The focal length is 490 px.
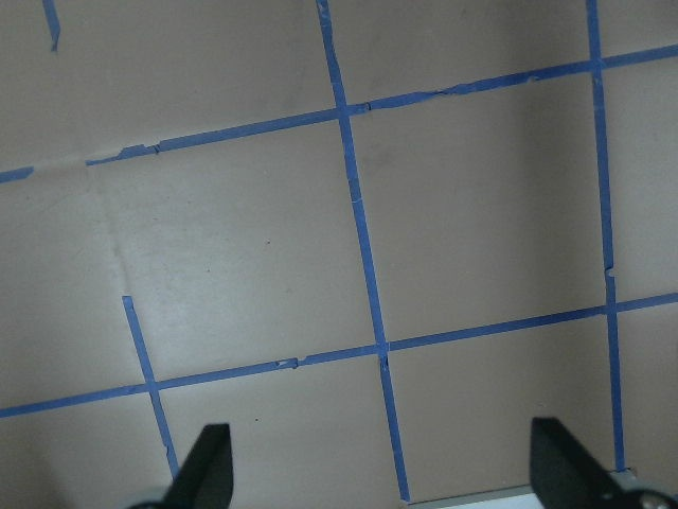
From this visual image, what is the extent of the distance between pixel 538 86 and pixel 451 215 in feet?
0.467

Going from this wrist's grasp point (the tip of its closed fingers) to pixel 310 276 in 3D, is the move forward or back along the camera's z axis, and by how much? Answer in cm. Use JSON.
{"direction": "forward", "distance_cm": 33.7}

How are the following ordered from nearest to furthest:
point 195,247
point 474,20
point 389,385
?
point 474,20 < point 195,247 < point 389,385

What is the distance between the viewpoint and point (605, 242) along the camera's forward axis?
48.9cm

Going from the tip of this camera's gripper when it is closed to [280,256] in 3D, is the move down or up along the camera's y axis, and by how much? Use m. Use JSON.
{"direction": "up", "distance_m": 0.056}

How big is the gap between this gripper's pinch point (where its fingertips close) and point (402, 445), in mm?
410

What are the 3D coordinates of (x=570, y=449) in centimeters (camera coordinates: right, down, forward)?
(5.8, 4.9, 12.3)

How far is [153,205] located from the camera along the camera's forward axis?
48.1 centimetres

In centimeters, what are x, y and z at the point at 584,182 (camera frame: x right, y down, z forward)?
(23.5, -6.9, 47.7)

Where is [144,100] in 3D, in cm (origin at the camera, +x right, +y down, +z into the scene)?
(-18.4, -14.4, 46.0)

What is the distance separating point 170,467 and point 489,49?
1.774ft

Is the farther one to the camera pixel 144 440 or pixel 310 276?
pixel 144 440

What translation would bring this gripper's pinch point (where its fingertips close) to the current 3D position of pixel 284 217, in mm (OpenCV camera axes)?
(-68, -94, 324)

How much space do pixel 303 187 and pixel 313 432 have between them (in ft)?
0.866

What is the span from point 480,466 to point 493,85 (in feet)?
1.312

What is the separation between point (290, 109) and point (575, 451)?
0.401 metres

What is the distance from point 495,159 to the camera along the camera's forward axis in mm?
472

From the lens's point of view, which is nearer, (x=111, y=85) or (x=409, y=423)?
(x=111, y=85)

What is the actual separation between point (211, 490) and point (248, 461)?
45.6cm

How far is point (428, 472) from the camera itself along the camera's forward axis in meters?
0.545

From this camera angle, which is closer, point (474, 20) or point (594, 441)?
point (474, 20)

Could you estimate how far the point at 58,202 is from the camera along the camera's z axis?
480 millimetres

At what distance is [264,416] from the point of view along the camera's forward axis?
1.739 feet

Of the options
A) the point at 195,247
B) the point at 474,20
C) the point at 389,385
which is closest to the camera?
the point at 474,20

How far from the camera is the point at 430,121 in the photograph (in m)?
0.465

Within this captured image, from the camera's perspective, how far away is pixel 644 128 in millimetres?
466

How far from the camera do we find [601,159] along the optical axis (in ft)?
1.549
